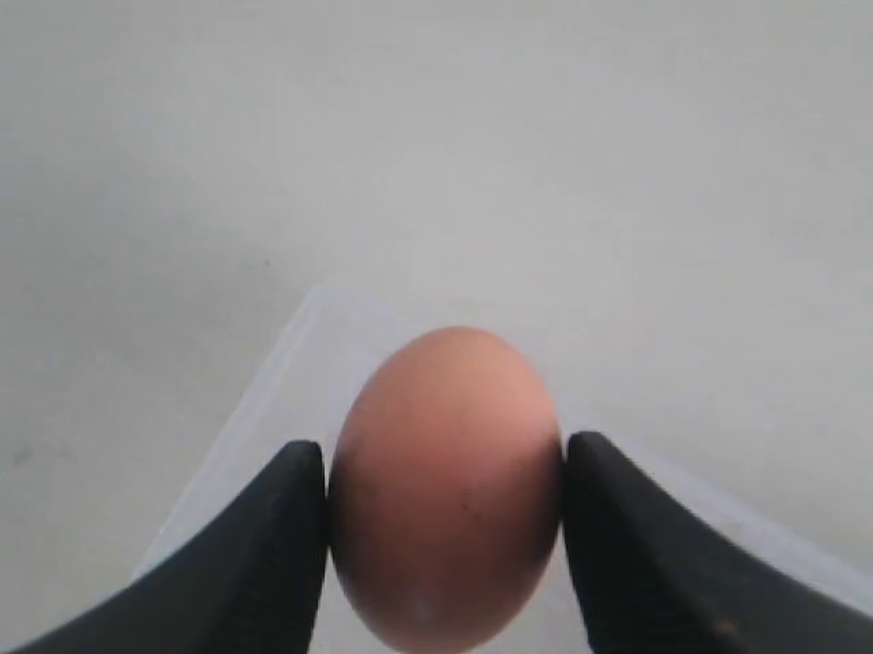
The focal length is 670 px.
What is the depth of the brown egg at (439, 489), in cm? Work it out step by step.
Real size ~ 3.8 cm
Endpoints: (330, 485), (558, 495)
Size in pixels = sqrt((558 - 330)**2 + (495 - 485)**2) = 228 px
Distance = focal length * real size / size in pixels = 670 * 3.8 / 228 = 11.2 cm
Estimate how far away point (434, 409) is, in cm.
10.7
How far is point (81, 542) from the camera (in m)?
0.26
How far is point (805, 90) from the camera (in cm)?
21.2
